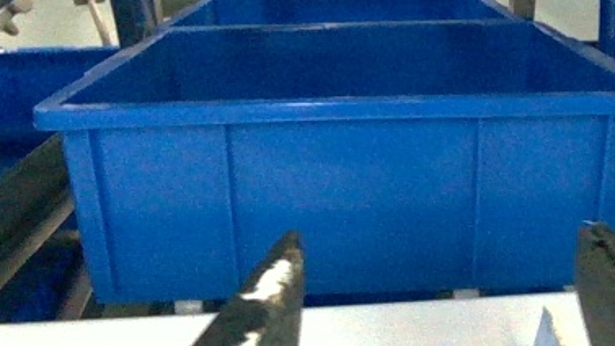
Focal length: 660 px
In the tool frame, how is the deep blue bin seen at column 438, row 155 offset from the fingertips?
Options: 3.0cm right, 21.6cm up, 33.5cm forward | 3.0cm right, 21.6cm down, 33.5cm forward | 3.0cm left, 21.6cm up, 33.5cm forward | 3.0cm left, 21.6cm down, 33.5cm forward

3.0cm right, 21.6cm down, 33.5cm forward

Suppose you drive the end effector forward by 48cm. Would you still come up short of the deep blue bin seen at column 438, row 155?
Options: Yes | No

No

